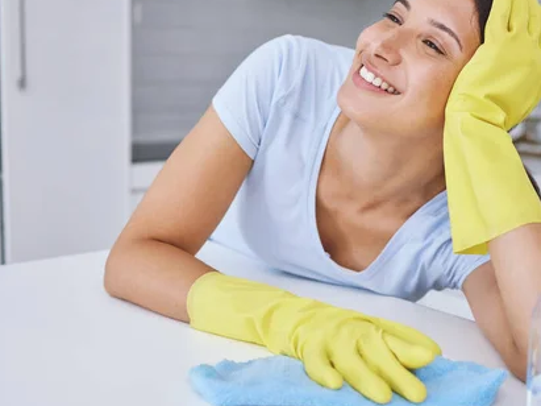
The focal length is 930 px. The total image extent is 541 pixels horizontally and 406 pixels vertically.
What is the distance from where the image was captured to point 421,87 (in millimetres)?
1305

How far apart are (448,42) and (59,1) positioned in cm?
188

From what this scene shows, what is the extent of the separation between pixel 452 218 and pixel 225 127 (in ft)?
1.42

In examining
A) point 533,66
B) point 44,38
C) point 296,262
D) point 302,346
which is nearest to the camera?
point 302,346

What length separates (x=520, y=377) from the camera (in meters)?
1.06

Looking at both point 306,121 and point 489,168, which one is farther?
point 306,121

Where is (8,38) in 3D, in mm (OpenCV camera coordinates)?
(-783, -490, 2820)

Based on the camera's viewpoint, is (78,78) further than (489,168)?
Yes

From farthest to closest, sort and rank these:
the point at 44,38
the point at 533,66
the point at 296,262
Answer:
the point at 44,38, the point at 296,262, the point at 533,66

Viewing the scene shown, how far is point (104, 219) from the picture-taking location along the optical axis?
3126 millimetres

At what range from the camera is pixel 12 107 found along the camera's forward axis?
9.39 ft

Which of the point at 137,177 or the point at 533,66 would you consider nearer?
the point at 533,66

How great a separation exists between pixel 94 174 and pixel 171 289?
74.7 inches

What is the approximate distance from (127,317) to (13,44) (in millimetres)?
1817

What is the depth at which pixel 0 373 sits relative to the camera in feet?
3.32

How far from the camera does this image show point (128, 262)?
1.31 meters

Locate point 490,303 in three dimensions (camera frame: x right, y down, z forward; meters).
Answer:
(0.29, 0.13, 1.22)

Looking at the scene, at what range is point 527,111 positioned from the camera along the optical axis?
1.29 m

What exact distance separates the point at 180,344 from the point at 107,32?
208cm

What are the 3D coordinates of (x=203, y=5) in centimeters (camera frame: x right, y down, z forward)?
(-27, -79, 375)

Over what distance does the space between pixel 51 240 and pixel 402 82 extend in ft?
6.39

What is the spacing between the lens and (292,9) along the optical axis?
403cm

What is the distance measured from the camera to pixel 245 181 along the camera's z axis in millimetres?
1568
